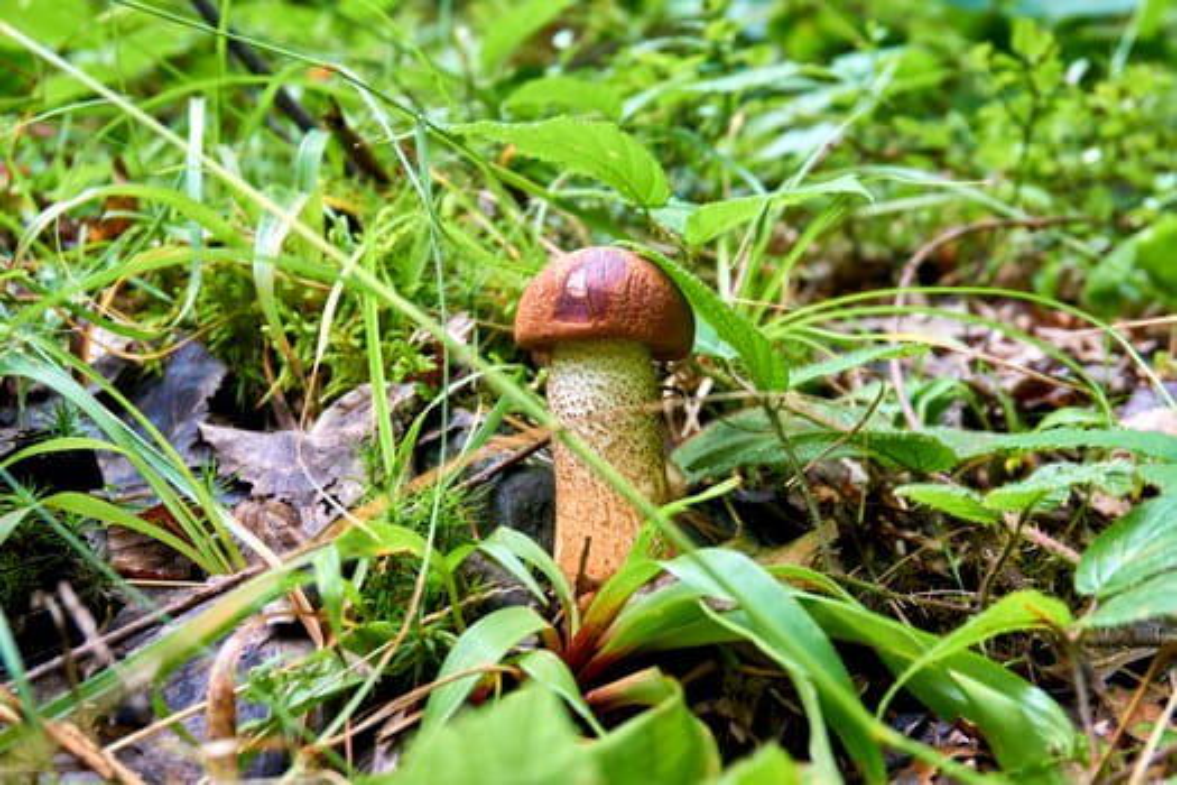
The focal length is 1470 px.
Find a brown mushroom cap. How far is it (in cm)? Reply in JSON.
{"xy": [604, 303], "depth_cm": 42.9}
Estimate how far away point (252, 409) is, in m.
0.52
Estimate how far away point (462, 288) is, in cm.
54.6
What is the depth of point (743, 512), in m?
0.49
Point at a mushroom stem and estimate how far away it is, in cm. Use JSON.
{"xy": [615, 436], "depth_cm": 44.8}
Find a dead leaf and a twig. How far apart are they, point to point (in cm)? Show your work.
Dead leaf: pixel (306, 456), depth ≈ 47.3 cm
Twig: pixel (144, 622), depth ≈ 36.7 cm
Gap across the image ≈ 4.2 cm
Depth gap = 47.3 - 36.7 = 10.6 cm
Straight-line distance = √(gap across the image² + depth gap²) = √(4.2² + 10.6²) = 11.4 cm
